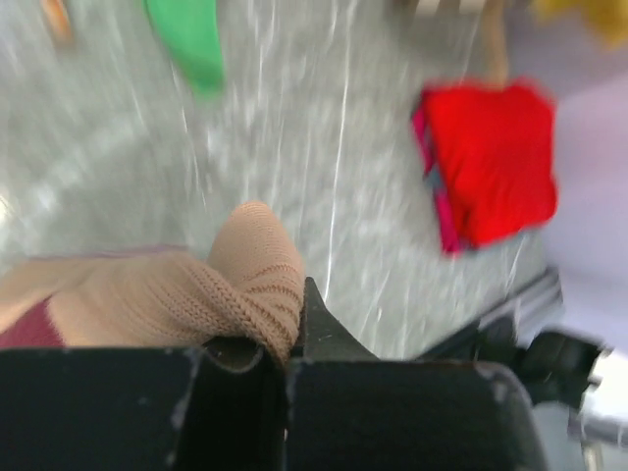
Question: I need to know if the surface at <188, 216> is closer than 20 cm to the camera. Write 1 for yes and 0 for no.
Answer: 0

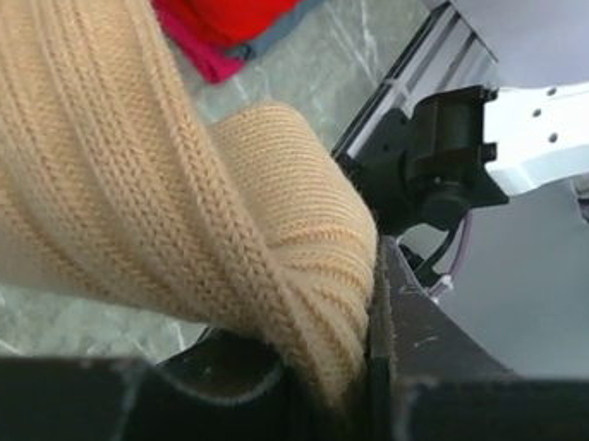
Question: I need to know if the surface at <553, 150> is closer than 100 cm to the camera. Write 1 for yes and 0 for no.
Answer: 1

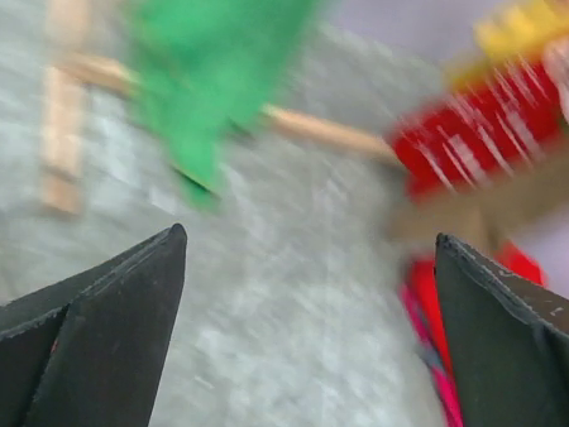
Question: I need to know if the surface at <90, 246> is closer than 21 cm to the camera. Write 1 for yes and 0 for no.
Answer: 0

